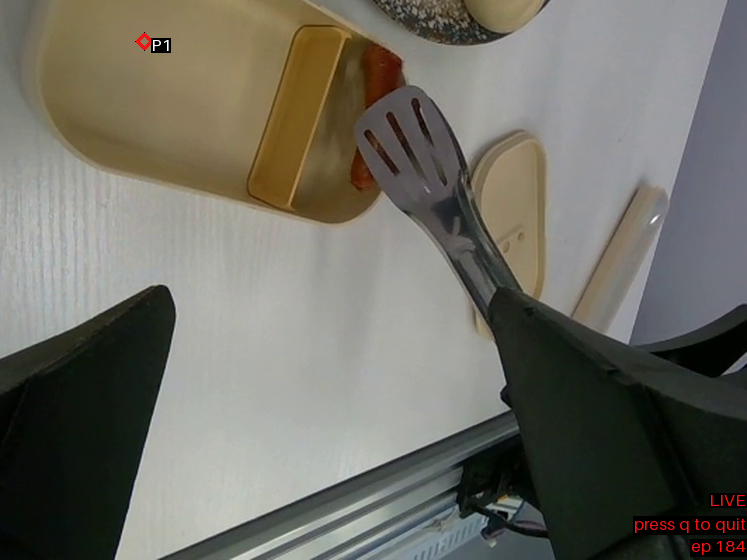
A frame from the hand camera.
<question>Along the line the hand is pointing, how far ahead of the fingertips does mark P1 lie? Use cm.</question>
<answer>around 14.3 centimetres</answer>
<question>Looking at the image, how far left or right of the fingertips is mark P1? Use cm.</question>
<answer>8.9 centimetres left</answer>
